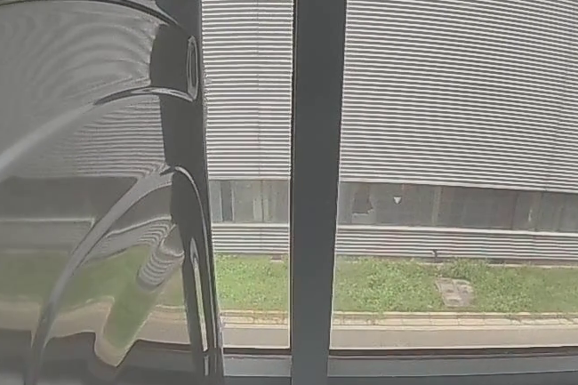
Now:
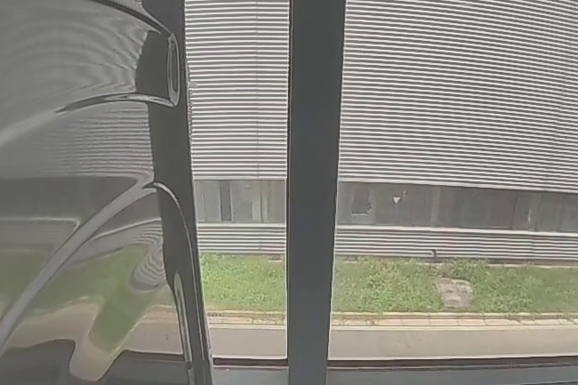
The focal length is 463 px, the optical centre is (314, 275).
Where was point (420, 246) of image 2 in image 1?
[421, 246]
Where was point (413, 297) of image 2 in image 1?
[413, 297]
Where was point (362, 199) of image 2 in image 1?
[363, 199]
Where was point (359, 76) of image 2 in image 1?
[358, 76]
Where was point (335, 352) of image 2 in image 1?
[337, 344]
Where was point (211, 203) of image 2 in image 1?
[214, 203]
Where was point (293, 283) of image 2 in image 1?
[295, 281]
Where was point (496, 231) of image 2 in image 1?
[493, 224]
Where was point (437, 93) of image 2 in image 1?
[435, 91]
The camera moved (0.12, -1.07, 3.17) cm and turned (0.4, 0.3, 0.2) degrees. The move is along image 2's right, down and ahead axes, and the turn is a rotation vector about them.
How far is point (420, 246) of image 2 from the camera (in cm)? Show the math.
Match in image 1: (421, 246)
Lens distortion: small
Corrected for the turn = (421, 246) rotated by (-0.4, -0.3, -0.2) degrees = (418, 249)
Parallax in y = 249 - 246 = 3 px, too small to triangulate
Depth ~ 85.2 cm
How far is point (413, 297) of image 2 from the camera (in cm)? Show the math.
Match in image 1: (413, 297)
Lens distortion: small
Corrected for the turn = (413, 297) rotated by (-0.4, -0.3, -0.2) degrees = (411, 300)
Parallax in y = 300 - 297 = 3 px, too small to triangulate
Depth ~ 90.2 cm
